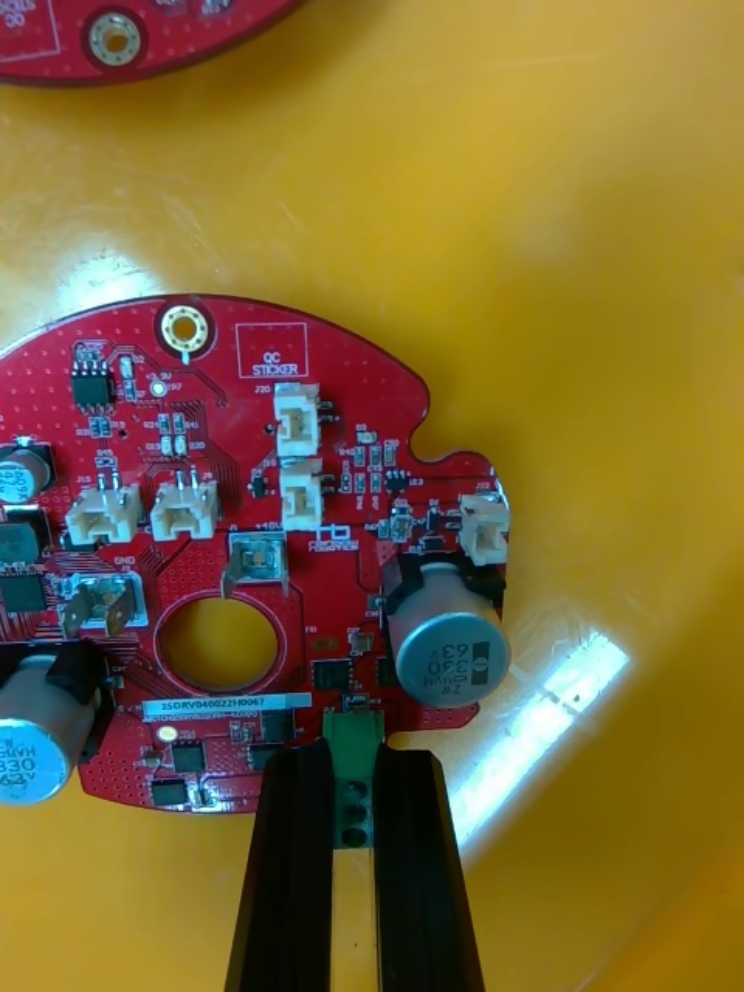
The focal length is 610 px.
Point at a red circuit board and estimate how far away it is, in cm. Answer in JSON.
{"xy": [225, 411], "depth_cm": 8.7}
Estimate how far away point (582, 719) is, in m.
0.11
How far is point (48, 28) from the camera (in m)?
0.07
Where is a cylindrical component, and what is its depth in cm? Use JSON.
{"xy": [442, 642], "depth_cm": 8.5}
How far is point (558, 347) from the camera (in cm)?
9.8
